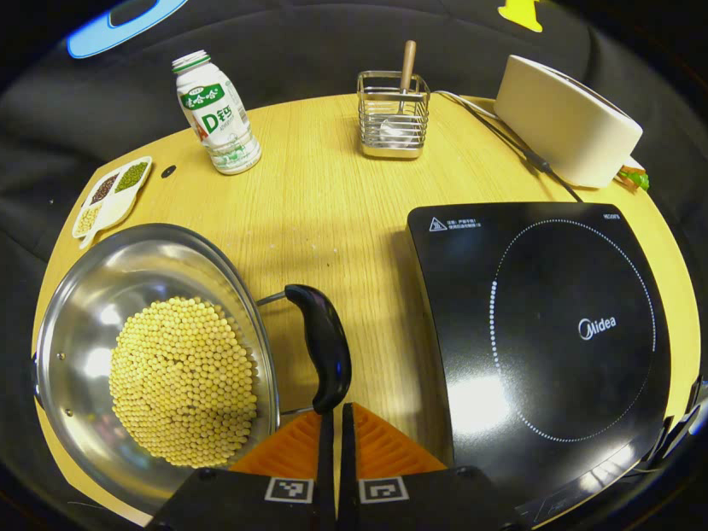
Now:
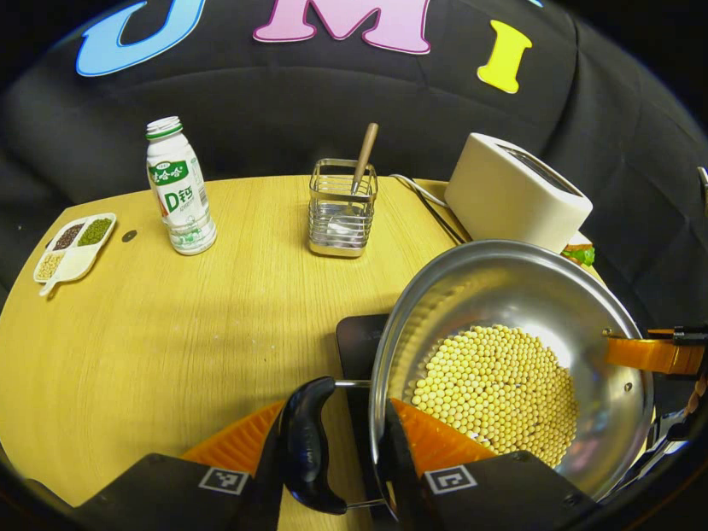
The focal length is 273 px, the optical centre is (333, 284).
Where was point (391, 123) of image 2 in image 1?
[424, 48]
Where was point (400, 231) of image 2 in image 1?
[455, 137]
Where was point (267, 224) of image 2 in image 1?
[313, 136]
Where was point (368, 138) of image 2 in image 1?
[408, 53]
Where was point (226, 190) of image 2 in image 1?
[265, 114]
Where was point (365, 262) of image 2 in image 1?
[424, 164]
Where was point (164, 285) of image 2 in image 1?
[212, 206]
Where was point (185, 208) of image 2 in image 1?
[226, 127]
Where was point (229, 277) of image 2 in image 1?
[281, 187]
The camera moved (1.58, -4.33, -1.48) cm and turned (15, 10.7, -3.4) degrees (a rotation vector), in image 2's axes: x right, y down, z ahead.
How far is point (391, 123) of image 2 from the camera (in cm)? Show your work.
Same point in image 1: (424, 48)
Lens distortion: too large to triangulate
Depth by eye ≈ 49.8 cm
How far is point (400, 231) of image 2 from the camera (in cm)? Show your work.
Same point in image 1: (455, 137)
Lens distortion: too large to triangulate
Depth by eye ≈ 40.3 cm
